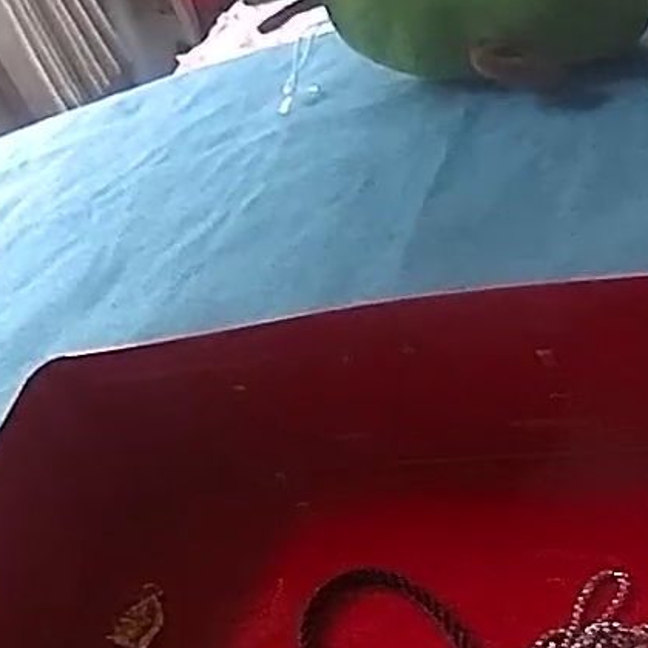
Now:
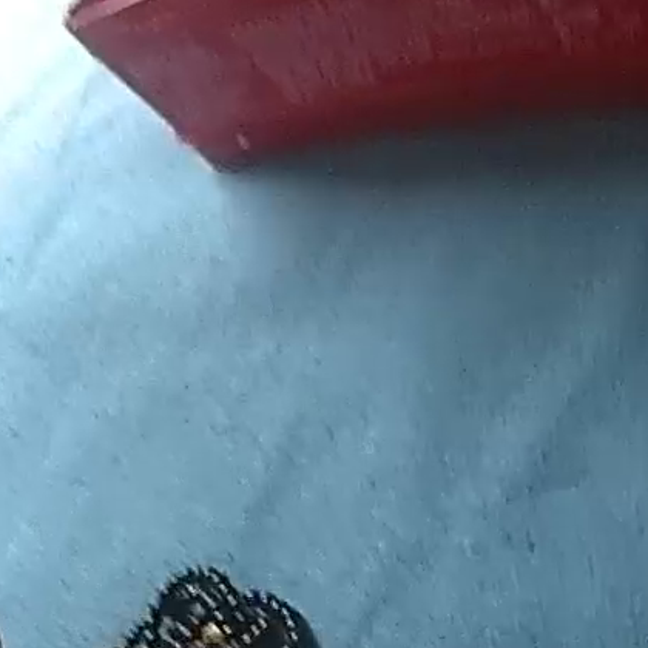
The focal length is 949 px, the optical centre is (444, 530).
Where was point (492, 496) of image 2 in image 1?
out of view
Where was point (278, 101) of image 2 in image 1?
out of view
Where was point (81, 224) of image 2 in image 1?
out of view
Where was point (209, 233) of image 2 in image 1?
out of view
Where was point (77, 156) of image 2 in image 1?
out of view
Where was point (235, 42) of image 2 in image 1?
out of view
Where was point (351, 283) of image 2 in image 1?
out of view
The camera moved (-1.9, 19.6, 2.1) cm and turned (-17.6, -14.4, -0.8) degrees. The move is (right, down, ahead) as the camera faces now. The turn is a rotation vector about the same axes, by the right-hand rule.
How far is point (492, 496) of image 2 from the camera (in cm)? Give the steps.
Match in image 1: out of view, so can't triangulate
Depth ≈ 18.0 cm
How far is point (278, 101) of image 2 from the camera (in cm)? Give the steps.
Match in image 1: out of view, so can't triangulate
Depth ≈ 23.4 cm
